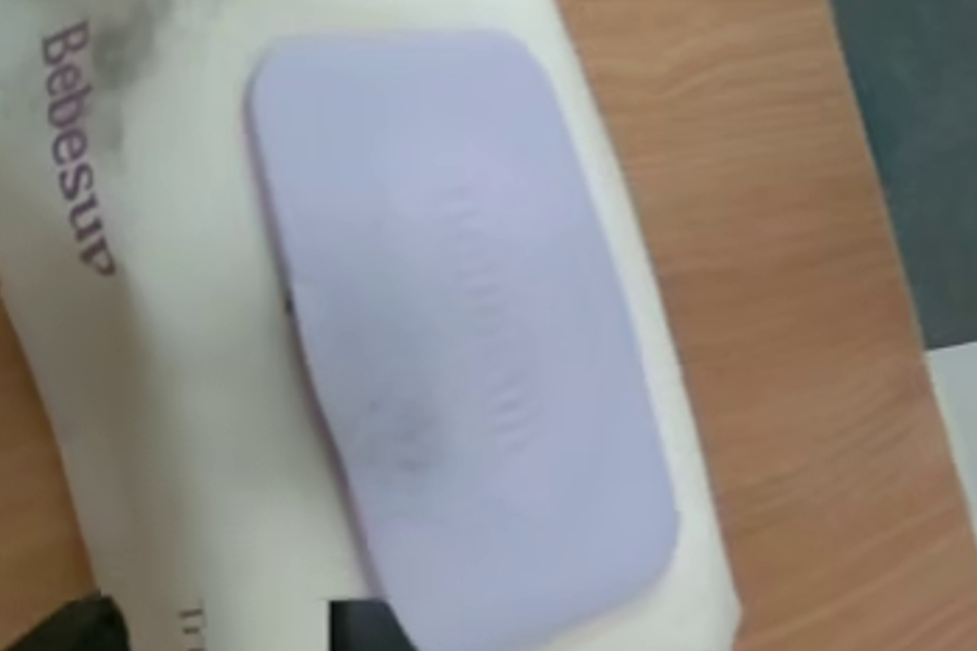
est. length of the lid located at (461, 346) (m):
0.111
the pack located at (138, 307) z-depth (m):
0.180
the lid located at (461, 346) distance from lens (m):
0.190
